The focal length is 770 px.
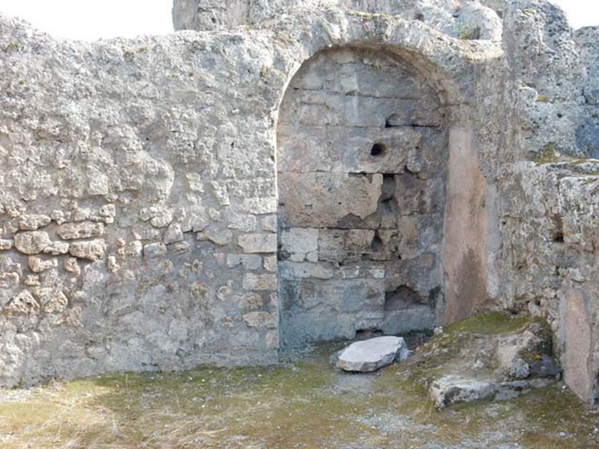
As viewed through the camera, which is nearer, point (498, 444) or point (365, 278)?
point (498, 444)

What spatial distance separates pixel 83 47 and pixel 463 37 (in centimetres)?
390

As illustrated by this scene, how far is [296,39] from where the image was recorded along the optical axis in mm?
6172

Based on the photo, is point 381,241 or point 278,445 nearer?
point 278,445

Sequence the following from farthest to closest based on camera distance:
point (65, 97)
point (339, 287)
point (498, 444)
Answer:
1. point (339, 287)
2. point (65, 97)
3. point (498, 444)

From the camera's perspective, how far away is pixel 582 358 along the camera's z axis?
473 cm

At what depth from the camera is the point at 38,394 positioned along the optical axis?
215 inches

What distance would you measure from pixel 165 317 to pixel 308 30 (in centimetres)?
255

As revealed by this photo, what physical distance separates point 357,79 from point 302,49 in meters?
0.69

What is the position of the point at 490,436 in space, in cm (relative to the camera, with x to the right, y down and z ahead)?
(114, 126, 459)

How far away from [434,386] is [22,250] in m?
3.06

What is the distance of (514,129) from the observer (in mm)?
5918

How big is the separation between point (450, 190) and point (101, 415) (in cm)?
369

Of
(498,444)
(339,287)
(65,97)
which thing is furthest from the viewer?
(339,287)

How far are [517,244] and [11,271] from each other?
12.3 feet

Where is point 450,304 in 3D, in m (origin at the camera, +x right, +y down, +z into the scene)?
(1.37, 0.73, 6.98)

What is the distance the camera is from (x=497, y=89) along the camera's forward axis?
6.23 meters

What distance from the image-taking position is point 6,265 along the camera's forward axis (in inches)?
218

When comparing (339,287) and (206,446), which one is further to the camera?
(339,287)

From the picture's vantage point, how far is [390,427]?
15.9ft

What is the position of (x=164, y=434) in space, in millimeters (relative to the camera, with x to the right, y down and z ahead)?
(-831, 1293, 4750)

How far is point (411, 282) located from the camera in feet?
23.3

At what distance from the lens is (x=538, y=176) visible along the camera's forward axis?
547 centimetres
